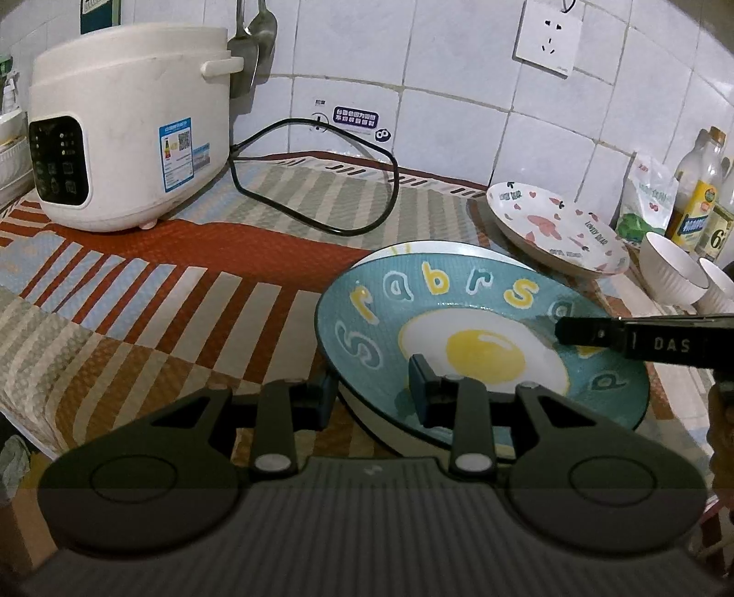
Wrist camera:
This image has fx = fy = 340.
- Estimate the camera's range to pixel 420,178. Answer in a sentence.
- Judging by eye, pixel 420,178 is 461 mm from the camera.
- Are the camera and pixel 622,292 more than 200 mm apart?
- yes
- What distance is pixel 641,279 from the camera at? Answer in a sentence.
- Seen from the camera, pixel 641,279 lies at a depth of 363 mm.
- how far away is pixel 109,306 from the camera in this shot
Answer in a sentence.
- Pixel 109,306 is at a depth of 221 mm.
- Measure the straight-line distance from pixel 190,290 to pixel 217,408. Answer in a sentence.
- Taking depth into account, pixel 190,290 and pixel 217,408 are 200 mm apart.
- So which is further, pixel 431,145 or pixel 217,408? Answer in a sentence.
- Of pixel 431,145 and pixel 217,408, the camera is farther from pixel 431,145.
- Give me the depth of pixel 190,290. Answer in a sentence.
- Pixel 190,290 is at a depth of 248 mm.
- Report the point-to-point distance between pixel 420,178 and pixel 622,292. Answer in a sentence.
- The 3D distance between pixel 420,178 and pixel 622,292 comes to 308 mm.
